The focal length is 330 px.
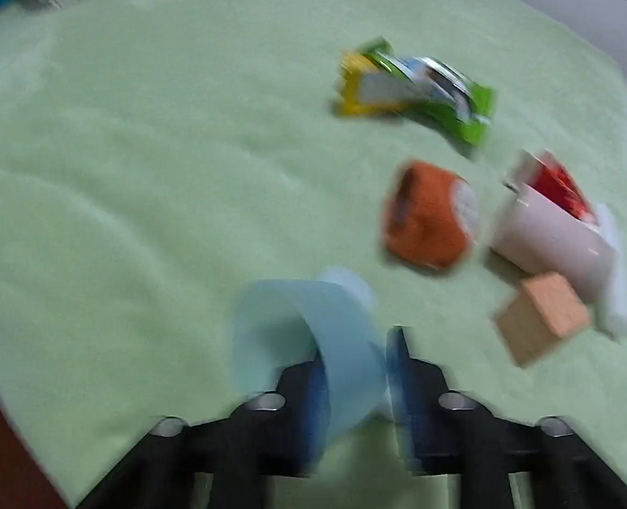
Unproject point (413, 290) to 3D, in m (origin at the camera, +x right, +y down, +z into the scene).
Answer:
(0.051, 0.019, 0.164)

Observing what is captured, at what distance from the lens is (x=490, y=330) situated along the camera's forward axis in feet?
0.51

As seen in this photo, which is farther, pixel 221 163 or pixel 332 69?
pixel 332 69

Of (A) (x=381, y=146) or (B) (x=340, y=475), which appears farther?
(A) (x=381, y=146)

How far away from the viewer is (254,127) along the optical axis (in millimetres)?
220

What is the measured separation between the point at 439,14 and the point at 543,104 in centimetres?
28.1

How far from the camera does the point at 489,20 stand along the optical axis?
1.673 feet

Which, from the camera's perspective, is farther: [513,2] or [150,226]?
[513,2]

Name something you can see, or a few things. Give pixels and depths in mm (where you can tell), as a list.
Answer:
- green bed (144, 178): 186 mm
- small tan box (542, 317): 132 mm
- pale blue cup (318, 336)
- green-and-yellow snack bag (415, 92): 219 mm
- white tube (550, 238): 151 mm

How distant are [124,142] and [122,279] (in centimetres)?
11.2

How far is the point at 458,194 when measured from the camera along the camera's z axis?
0.16 m

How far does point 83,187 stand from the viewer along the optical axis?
18.0cm

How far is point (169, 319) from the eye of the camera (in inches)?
5.66

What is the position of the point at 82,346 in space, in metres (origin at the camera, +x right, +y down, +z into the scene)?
(-0.118, 0.044, 0.133)

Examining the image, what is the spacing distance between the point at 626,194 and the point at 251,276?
0.41 meters

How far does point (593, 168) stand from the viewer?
0.27m

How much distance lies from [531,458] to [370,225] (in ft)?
0.48

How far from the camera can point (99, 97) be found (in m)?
0.23
